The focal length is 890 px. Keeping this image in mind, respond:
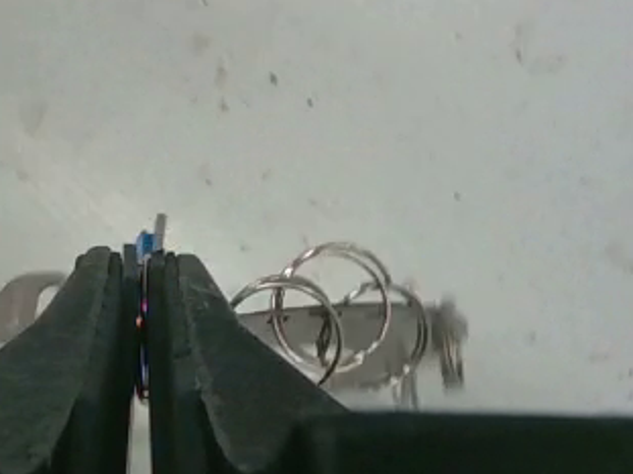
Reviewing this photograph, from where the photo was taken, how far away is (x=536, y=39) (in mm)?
363

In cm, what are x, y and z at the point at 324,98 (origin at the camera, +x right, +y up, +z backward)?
(0.2, 5.4, -34.5)

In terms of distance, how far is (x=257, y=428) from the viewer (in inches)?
3.02

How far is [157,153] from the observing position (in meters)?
0.329

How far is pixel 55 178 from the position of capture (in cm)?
32.2

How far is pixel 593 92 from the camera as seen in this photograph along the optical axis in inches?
14.07

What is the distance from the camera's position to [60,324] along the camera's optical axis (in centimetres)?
10.3

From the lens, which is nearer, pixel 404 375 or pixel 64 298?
pixel 64 298

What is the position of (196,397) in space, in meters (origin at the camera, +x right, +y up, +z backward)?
(-0.012, -0.015, -0.085)

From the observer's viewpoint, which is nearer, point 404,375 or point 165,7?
point 404,375

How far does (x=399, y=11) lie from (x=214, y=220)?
0.386 feet

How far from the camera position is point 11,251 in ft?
1.016

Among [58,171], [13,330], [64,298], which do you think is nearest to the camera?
[64,298]

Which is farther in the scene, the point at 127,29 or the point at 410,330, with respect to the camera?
the point at 127,29

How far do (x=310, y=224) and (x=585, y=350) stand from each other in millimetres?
101

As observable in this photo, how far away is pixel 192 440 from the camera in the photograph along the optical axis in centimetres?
8.1

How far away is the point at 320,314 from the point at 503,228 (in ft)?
0.244

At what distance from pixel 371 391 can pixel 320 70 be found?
0.409 ft

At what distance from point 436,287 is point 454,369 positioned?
0.094 feet

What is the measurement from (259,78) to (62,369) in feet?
0.872

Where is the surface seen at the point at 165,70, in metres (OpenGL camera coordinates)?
(-0.059, 0.066, -0.342)

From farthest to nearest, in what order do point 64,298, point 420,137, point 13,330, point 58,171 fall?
point 420,137, point 58,171, point 13,330, point 64,298

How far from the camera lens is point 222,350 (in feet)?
0.322
